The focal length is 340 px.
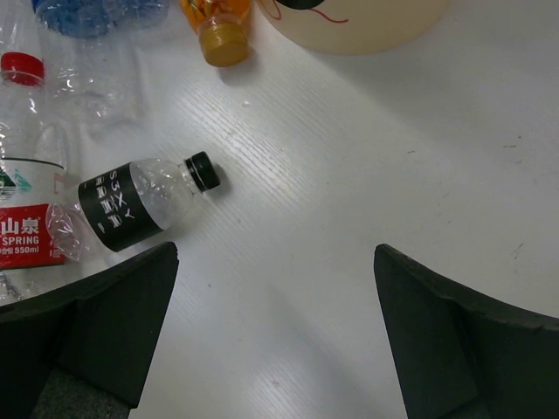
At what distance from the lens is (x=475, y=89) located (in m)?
0.290

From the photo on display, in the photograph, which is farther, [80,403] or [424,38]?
[424,38]

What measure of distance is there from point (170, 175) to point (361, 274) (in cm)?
17.6

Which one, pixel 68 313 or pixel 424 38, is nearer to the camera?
pixel 68 313

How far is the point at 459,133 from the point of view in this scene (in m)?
0.288

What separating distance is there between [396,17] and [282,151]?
137 millimetres

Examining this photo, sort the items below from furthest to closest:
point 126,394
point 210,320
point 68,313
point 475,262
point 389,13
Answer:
point 210,320 > point 475,262 > point 389,13 > point 126,394 > point 68,313

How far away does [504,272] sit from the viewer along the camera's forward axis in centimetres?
27.2

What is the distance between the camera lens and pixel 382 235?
0.287 meters

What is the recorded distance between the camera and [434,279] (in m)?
0.101

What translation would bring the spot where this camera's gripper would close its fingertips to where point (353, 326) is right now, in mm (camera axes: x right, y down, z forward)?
(60, 79, 134)

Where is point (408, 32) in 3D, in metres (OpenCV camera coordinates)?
(0.102, -0.147, 0.286)

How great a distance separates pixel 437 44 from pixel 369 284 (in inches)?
8.55

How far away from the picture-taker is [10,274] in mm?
313

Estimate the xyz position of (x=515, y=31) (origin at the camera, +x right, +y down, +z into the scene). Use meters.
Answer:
(0.196, -0.150, 0.290)

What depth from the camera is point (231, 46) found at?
0.946 ft

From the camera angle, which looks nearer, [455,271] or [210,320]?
[455,271]

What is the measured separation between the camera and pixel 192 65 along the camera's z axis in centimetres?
32.4

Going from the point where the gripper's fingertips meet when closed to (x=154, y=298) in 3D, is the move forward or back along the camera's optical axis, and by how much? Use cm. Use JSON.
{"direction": "back", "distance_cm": 2.5}

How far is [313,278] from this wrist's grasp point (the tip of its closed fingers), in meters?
0.150

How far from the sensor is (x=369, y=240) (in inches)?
11.35

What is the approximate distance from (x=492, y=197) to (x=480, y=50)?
128 mm

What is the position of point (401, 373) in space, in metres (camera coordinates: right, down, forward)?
(0.038, 0.056, 0.115)

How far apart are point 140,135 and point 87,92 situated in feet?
0.242

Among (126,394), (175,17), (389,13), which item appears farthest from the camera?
(175,17)

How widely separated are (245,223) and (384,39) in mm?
196

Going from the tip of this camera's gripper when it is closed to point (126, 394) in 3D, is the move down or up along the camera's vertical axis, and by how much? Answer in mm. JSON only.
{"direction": "down", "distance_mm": 39}
